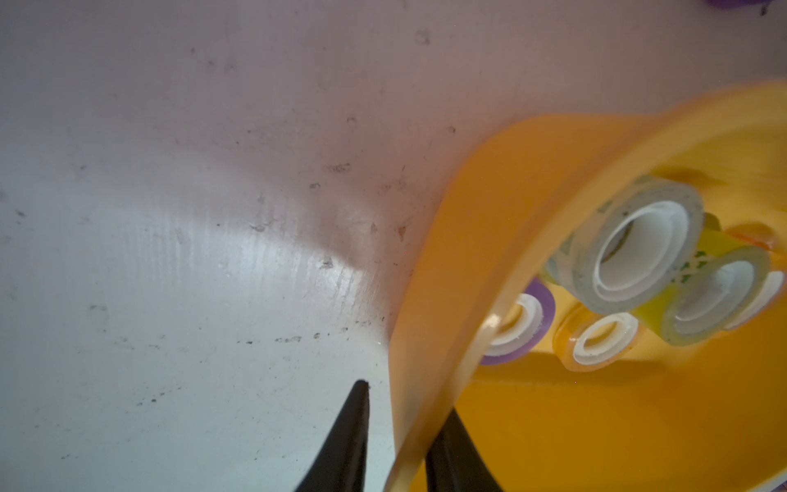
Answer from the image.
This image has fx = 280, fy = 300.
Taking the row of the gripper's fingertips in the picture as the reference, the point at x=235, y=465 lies below it.
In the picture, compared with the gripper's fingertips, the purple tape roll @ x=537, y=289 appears higher.
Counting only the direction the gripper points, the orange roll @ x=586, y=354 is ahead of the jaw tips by 59 millimetres.
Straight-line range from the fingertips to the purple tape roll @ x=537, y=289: 86 millimetres.
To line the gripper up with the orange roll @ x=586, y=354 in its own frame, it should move 118 millimetres to the right and 45 millimetres down.
